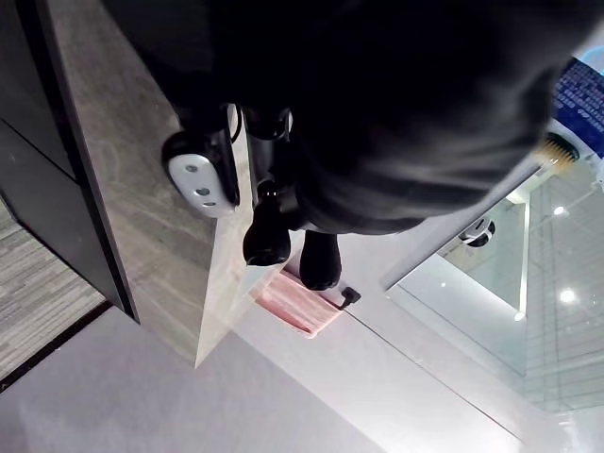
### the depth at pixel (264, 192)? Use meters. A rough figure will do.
Approximately 0.1 m.

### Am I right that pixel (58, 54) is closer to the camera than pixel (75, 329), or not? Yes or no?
Yes.

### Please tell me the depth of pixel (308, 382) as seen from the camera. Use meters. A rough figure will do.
Approximately 1.5 m.

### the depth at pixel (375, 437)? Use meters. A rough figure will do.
Approximately 1.5 m.

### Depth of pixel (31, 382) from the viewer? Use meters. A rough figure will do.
Approximately 1.2 m.

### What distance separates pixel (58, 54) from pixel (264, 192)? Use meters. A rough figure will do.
Approximately 0.2 m.

